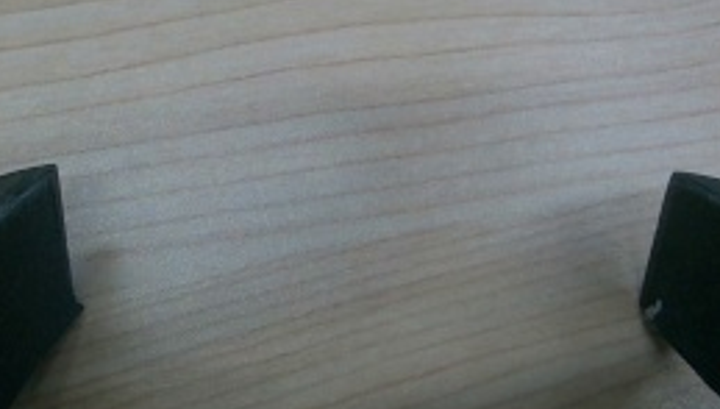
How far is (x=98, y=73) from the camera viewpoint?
113 millimetres

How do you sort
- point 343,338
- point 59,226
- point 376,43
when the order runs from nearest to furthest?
point 59,226 → point 343,338 → point 376,43

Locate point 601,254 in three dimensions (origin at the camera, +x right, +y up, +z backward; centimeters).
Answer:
(4.1, -0.8, -10.9)

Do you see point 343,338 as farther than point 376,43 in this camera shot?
No

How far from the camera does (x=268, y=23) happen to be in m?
0.121

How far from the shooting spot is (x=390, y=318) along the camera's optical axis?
101mm

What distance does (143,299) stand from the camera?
9.8 centimetres

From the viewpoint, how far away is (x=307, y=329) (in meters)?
0.099

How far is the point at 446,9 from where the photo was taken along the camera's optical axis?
0.126m

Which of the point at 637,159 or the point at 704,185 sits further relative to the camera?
the point at 637,159

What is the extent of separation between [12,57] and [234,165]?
5.2 cm

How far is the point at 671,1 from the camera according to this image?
0.431 feet

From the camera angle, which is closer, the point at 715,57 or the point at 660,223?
the point at 660,223

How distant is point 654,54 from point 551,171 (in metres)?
0.036

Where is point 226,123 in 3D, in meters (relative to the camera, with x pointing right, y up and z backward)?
(-0.025, 0.015, -0.112)

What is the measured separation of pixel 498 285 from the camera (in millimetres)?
105

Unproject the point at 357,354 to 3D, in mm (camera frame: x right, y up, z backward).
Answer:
(-1, -24, -99)

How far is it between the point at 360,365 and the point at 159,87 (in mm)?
64

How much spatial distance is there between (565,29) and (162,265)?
0.303 ft

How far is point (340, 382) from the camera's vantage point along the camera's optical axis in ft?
0.317

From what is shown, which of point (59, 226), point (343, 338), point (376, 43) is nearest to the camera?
point (59, 226)

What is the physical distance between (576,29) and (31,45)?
0.111 meters

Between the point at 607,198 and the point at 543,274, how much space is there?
19mm
